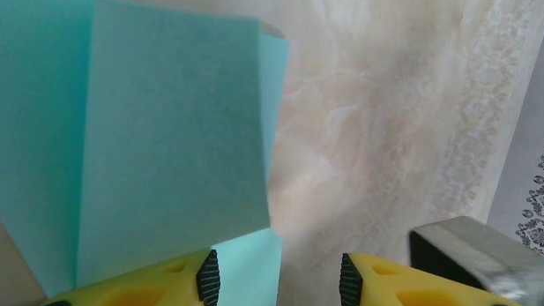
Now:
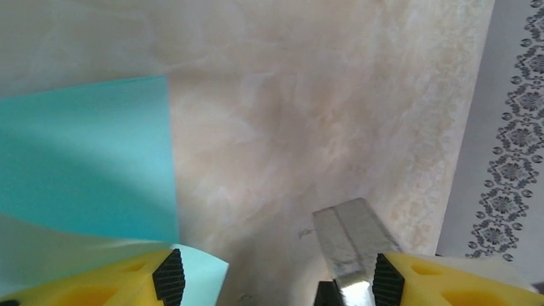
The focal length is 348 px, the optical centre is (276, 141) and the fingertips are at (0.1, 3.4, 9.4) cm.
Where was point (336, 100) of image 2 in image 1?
[407, 132]
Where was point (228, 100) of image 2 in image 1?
[314, 137]
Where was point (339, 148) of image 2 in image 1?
[403, 183]
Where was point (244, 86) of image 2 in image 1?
[330, 121]
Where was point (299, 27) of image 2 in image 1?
[385, 55]
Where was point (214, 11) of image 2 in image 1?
[313, 37]
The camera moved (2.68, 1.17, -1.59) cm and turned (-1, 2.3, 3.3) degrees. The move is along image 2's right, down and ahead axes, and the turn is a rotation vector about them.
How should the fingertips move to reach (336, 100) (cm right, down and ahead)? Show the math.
Same point in image 1: (407, 132)
Lens distortion: small
With the camera's turn undone = (407, 132) rotated by (1, -2.3, -3.3) degrees = (390, 119)
Shift in x = 390 - 336 = 54 px
Pixels from centre = 390 - 276 = 114 px
Depth = (focal length × move right - pixels from centre × move ahead) / shift = (348 × 2.68 - 114 × (-1.59)) / 54 = (932.64 - (-181.26)) / 54 = 1113.9 / 54 = 20.6 cm
Right of the camera = (x - centre x) × depth / focal length = (336 - 276) × 20.6 / 348 = 3.6 cm
Down from the camera = (y - centre y) × depth / focal length = (100 - 141) × 20.6 / 348 = -2.4 cm
Offset = (right, down, depth) - fingertips = (3.6, -2.4, 20.6) - (0.1, 3.4, 9.4) = (3.5, -5.8, 11.2) cm
If I closed now, would that point be between the fingertips? no
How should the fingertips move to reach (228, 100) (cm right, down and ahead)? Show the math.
Same point in image 1: (314, 137)
Lens distortion: small
With the camera's turn undone = (314, 137) rotated by (1, -2.3, -3.3) degrees = (299, 129)
Shift in x = 299 - 228 = 71 px
Pixels from centre = 299 - 276 = 23 px
Depth = (focal length × move right - pixels from centre × move ahead) / shift = (348 × 2.68 - 23 × (-1.59)) / 71 = (932.64 - (-36.57)) / 71 = 969.21 / 71 = 13.7 cm
Right of the camera = (x - centre x) × depth / focal length = (228 - 276) × 13.7 / 348 = -1.9 cm
Down from the camera = (y - centre y) × depth / focal length = (100 - 141) × 13.7 / 348 = -1.6 cm
Offset = (right, down, depth) - fingertips = (-1.9, -1.6, 13.7) - (0.1, 3.4, 9.4) = (-2.0, -5.0, 4.3) cm
If I closed now, would that point be between the fingertips? no
